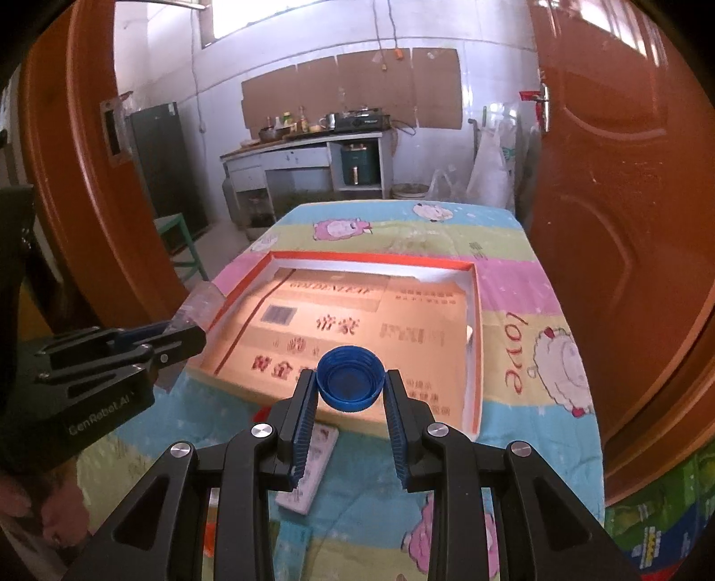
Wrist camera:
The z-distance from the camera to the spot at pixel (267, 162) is 163 cm.
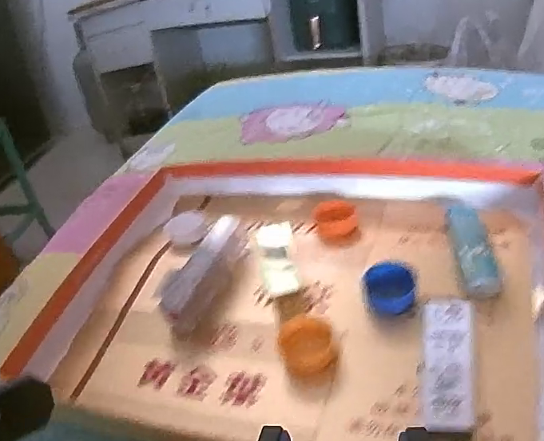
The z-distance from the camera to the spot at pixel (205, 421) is 23 cm.
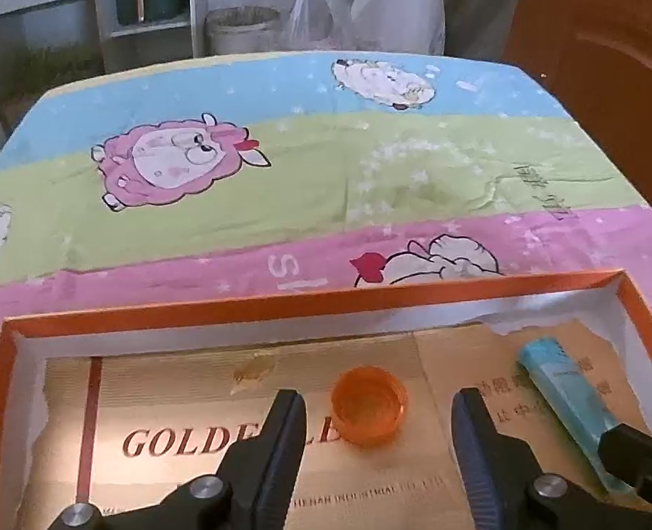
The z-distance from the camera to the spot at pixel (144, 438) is 16 cm.
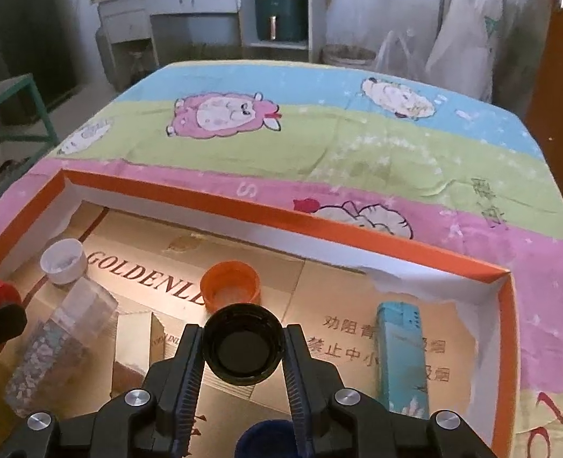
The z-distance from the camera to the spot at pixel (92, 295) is 14 cm.
